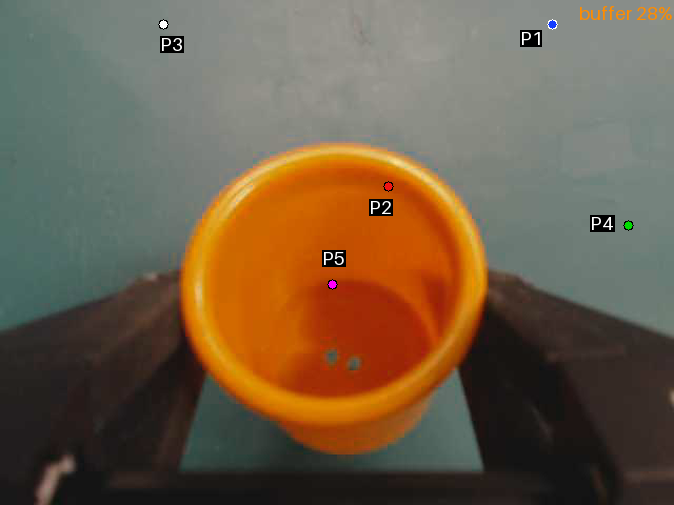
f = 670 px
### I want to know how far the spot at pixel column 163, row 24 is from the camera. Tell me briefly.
The depth is 26.1 cm.

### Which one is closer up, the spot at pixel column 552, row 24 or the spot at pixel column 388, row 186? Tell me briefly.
The spot at pixel column 388, row 186, I think.

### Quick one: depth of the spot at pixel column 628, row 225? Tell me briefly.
Roughly 21.7 cm from the viewpoint.

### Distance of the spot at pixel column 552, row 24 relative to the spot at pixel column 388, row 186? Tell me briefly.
Estimated: 14.8 cm.

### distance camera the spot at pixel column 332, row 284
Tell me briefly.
It's 16.3 cm away.

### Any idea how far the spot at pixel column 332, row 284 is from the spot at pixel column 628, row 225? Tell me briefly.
Somewhere around 11.2 cm.

